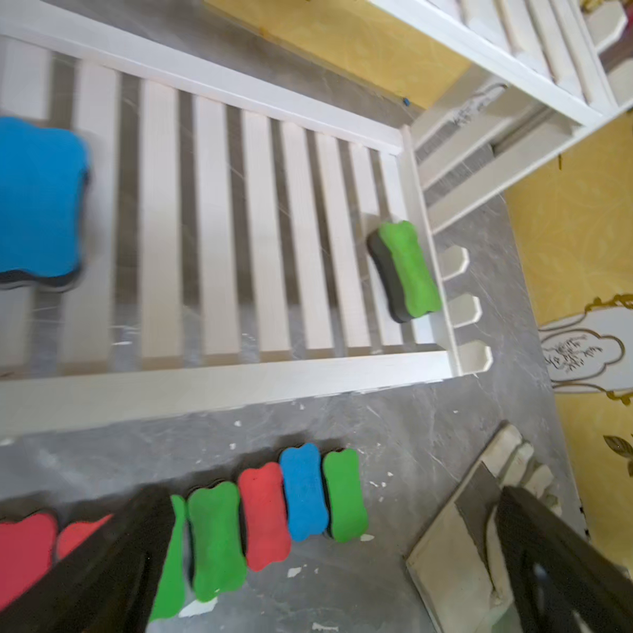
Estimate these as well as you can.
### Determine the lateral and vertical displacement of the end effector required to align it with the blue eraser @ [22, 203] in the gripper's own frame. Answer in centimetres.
You'd move 13.0 centimetres to the left and 5.7 centimetres up.

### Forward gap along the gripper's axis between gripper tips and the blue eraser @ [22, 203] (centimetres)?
About 9.1 centimetres, forward only.

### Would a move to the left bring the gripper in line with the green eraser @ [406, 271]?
no

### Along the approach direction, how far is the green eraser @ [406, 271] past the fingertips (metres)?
About 0.176 metres along the axis.

